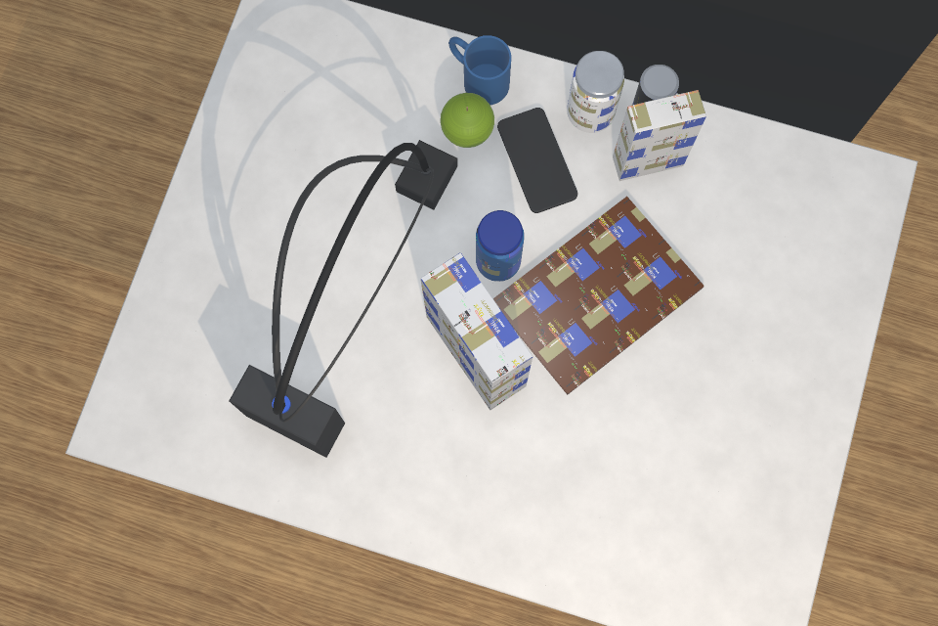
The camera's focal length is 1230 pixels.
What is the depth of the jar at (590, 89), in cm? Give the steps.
True size ≈ 6.8 cm
Edge pixels: (571, 85), (619, 97)
Size in pixels = √((619 - 571)² + (97 - 85)²) = 49 px
Distance from the camera = focal length × true size / size in pixels = 1230 × 6.8 / 49 = 170.7 cm
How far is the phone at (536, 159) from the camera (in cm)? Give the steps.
True size ≈ 14.9 cm
Edge pixels: (518, 113), (555, 205)
Size in pixels = √((555 - 518)² + (205 - 113)²) = 99 px
Distance from the camera = focal length × true size / size in pixels = 1230 × 14.9 / 99 = 185.1 cm
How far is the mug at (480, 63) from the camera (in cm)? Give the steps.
True size ≈ 8.4 cm
Edge pixels: (479, 37), (482, 97)
Size in pixels = √((482 - 479)² + (97 - 37)²) = 60 px
Distance from the camera = focal length × true size / size in pixels = 1230 × 8.4 / 60 = 172.2 cm
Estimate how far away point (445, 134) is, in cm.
176.3
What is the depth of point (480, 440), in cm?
169.6
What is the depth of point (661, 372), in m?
1.72
